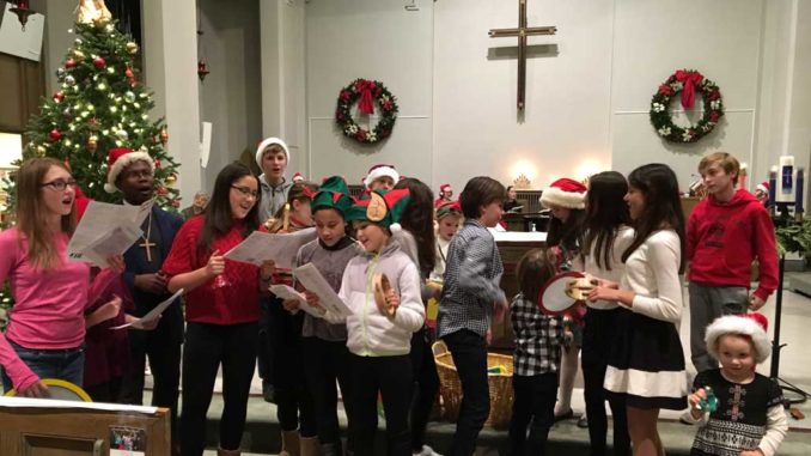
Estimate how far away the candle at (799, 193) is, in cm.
450.4
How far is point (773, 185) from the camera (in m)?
4.19
